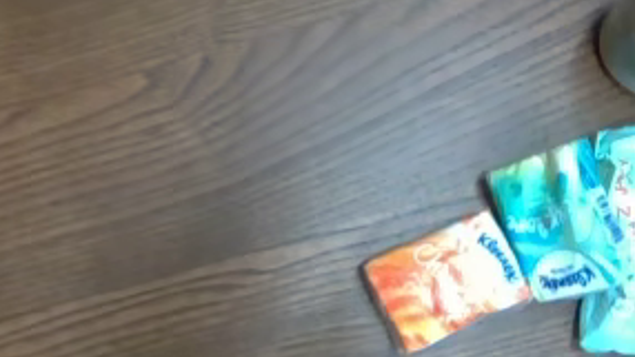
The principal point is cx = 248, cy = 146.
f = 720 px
Q1. Using a camera-centered coordinate system with x right, y down, z forward, where is the orange packet, in inches?
A1. (4.1, 2.7, 14.7)

